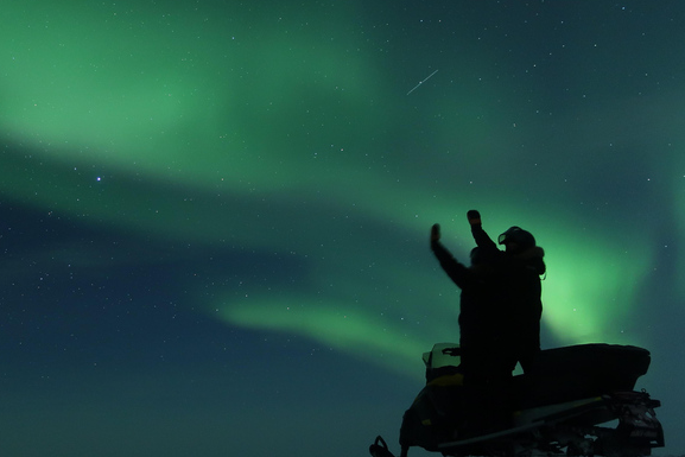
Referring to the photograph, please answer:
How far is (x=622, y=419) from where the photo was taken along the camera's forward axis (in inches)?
235

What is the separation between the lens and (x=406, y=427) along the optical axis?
26.3 feet

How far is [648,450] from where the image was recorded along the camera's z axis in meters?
6.03

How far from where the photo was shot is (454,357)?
8.01 metres

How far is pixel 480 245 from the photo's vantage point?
7.23 m

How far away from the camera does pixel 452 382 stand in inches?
297

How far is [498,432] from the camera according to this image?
6.70 metres
